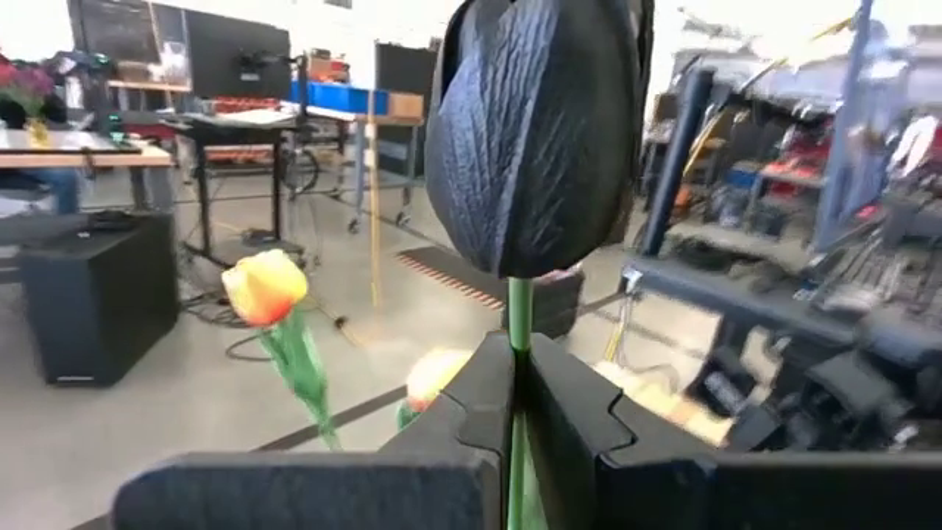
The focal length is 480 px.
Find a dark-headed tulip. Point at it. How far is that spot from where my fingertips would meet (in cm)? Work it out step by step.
Where the fingertips would meet: at (519, 352), depth ≈ 11.0 cm
Dark-headed tulip: at (537, 134), depth ≈ 7.2 cm
Forward = object depth - fingertip depth = 7.2 - 11.0 = -3.8 cm
Right of the fingertips ≈ -0.1 cm
Down from the fingertips ≈ -3.9 cm
Distance = sqrt(forward^2 + right^2 + down^2) = sqrt((-3.8)^2 + (-0.1)^2 + (-3.9)^2) = 5.4 cm
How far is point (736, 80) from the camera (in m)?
0.94
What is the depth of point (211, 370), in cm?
213.1
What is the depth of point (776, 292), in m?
0.91
